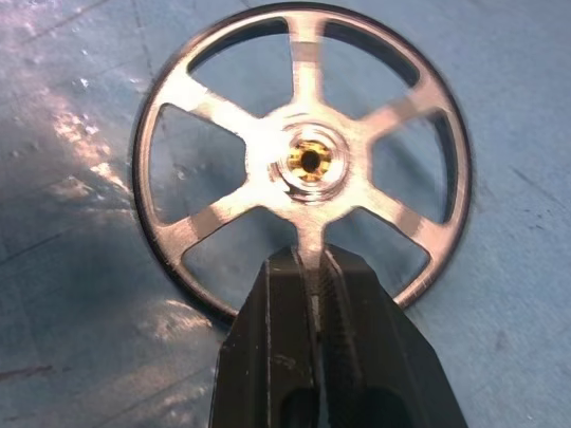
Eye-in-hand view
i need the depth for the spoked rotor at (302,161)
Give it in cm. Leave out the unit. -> 9.7
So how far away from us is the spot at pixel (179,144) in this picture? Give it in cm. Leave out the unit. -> 12.2
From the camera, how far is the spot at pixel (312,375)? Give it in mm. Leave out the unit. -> 63
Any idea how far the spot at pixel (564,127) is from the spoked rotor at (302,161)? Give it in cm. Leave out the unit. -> 13.0
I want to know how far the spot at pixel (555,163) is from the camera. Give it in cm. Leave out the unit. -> 16.1
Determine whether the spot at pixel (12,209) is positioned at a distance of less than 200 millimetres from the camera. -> Yes
